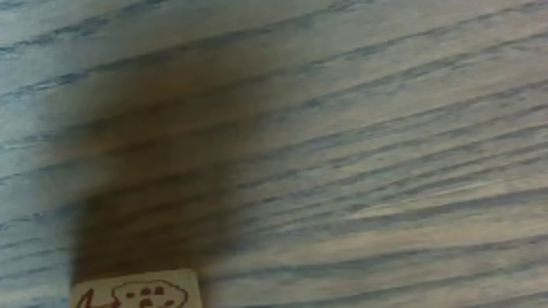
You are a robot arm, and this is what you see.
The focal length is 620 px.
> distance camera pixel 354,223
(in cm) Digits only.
15
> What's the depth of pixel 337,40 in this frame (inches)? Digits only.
5
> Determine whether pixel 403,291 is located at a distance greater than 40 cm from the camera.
nope
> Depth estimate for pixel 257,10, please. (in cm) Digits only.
13
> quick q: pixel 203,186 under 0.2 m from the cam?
yep
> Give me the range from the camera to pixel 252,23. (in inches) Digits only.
5
